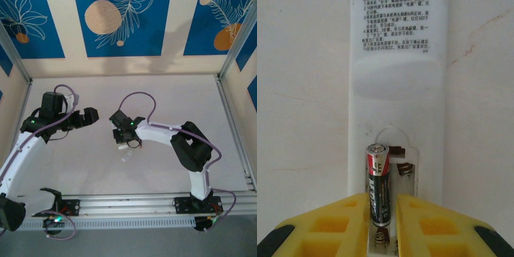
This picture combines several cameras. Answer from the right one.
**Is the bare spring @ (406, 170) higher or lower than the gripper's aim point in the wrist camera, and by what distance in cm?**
Up: 0.9 centimetres

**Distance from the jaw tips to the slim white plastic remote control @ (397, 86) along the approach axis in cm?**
2.8 centimetres

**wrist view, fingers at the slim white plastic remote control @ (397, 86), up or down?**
Up

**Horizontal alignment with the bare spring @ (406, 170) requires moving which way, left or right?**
Right

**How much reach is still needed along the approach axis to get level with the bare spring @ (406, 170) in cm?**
1.3 centimetres

